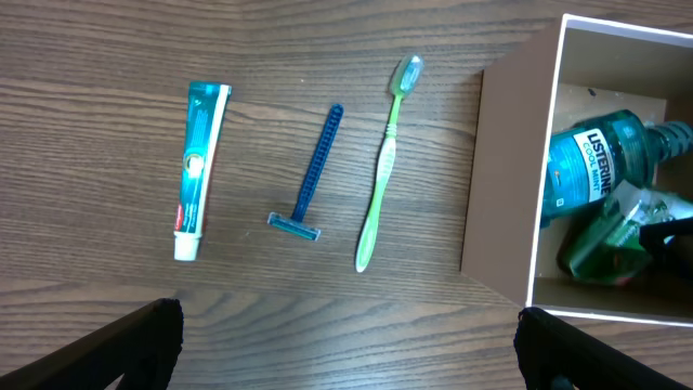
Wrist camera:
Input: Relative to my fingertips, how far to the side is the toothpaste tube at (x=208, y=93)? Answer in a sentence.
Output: For the fingers to line up with the toothpaste tube at (x=208, y=93), the hand should shift 113 mm to the left.
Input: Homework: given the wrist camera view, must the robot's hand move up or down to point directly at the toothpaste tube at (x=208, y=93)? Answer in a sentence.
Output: To line up on the toothpaste tube at (x=208, y=93), the camera view shows the gripper should go up.
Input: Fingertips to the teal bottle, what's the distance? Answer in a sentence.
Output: The separation between the fingertips and the teal bottle measures 291 mm.
